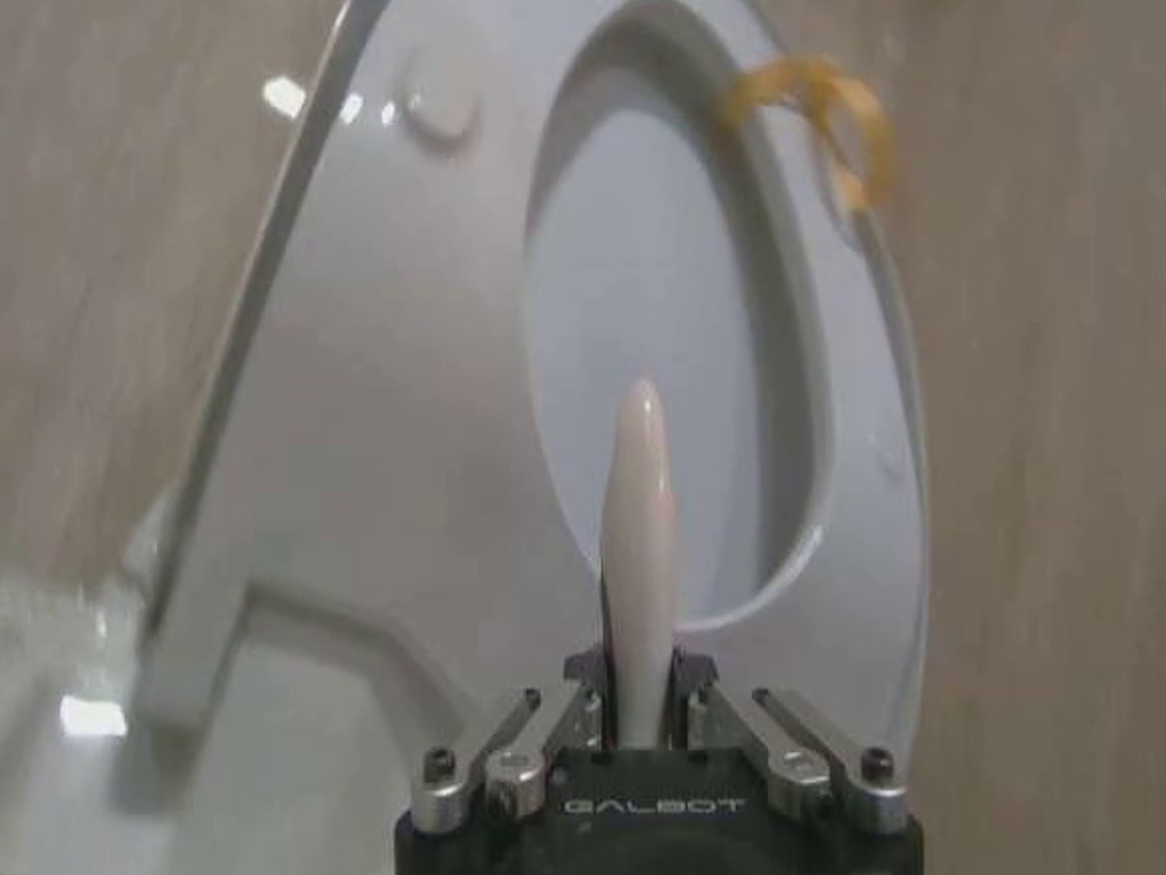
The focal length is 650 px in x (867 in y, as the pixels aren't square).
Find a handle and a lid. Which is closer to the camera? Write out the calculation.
Handle: pixel (638, 523), depth ≈ 19.0 cm
Lid: pixel (409, 419), depth ≈ 25.5 cm
Compare the depths: 19.0 < 25.5
Answer: handle
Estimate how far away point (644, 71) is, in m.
0.43
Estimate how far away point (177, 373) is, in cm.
51.8
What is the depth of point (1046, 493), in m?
0.65
